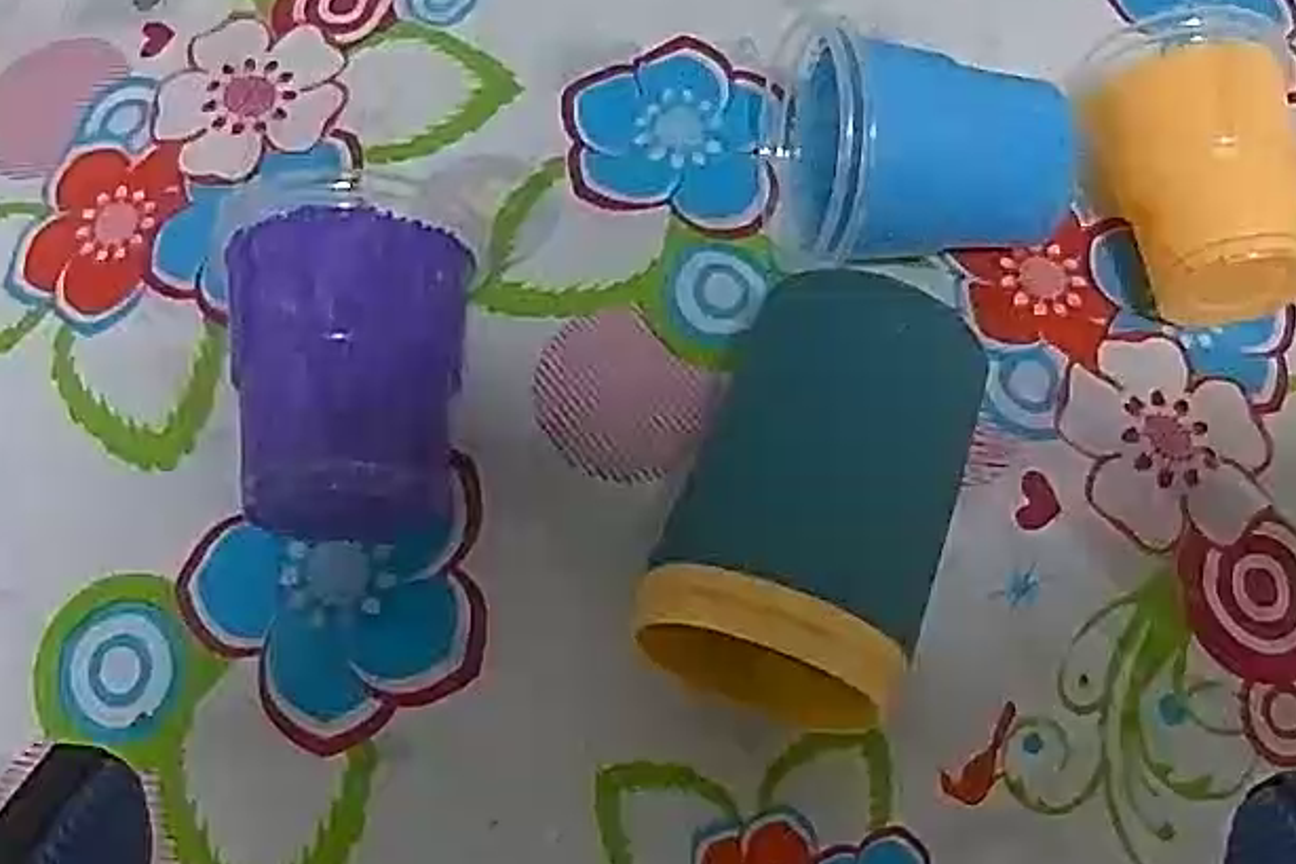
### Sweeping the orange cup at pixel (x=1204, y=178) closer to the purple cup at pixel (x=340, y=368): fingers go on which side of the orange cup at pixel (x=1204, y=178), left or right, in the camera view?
right

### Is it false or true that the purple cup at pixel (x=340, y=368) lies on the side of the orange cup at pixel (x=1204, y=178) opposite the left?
false

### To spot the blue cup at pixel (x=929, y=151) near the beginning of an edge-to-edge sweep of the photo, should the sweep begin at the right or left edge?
right

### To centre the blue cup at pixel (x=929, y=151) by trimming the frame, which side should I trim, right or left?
left

